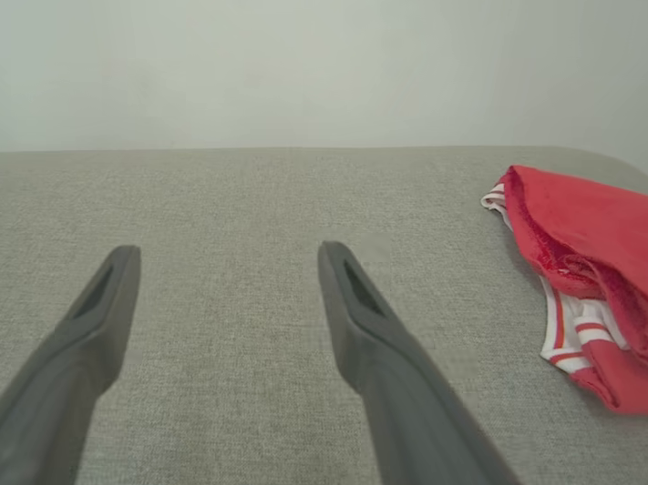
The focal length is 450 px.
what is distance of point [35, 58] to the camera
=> 0.519 meters.
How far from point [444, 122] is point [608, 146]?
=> 0.229 meters.
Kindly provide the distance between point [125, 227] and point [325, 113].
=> 0.368 meters.
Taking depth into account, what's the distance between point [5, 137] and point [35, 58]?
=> 0.129 meters.
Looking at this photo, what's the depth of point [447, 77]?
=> 0.594 meters.
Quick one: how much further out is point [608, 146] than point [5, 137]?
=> 0.101 meters.
